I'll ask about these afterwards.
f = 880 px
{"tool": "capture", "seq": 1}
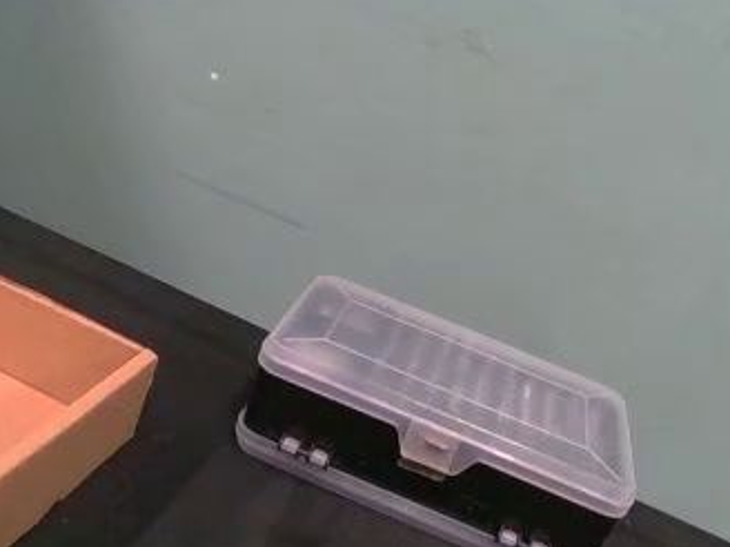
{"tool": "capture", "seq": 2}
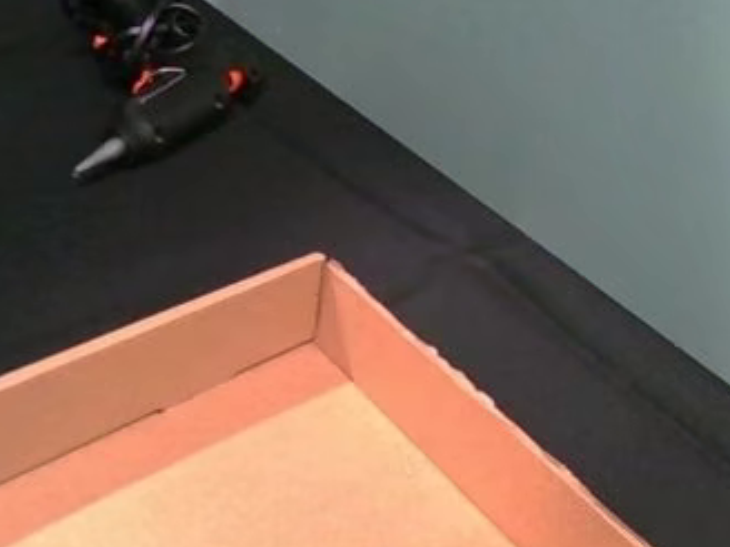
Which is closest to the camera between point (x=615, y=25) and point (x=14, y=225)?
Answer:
Point (x=14, y=225)
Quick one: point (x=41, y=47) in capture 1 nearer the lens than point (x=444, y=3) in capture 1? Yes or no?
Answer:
No
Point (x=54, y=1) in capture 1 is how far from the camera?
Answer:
29in
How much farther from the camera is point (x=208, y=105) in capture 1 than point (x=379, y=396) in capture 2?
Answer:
16in
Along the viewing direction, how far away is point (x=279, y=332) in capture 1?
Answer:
14in
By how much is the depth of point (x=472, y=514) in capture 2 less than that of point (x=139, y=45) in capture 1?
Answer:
17in
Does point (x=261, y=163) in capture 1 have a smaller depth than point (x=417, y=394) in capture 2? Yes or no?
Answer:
No
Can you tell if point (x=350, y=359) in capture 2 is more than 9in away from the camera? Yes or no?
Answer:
Yes
